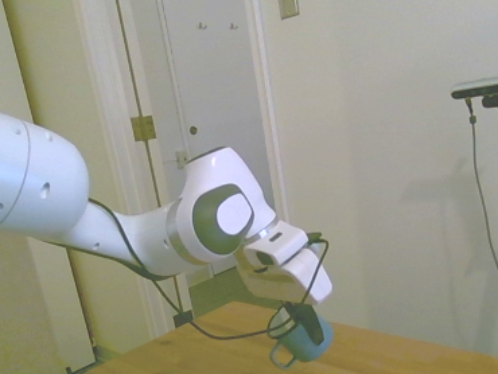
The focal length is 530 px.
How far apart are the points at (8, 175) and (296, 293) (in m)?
0.423
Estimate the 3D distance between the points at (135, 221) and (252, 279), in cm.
22.7
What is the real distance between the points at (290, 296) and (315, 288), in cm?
7.7
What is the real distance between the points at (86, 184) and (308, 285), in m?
0.323
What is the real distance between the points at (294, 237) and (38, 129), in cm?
35.2
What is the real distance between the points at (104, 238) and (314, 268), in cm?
27.9
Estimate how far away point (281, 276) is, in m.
0.792
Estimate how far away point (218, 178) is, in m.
0.718
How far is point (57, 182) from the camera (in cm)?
50.3
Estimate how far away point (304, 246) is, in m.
0.760
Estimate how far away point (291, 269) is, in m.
0.734
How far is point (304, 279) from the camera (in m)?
0.737
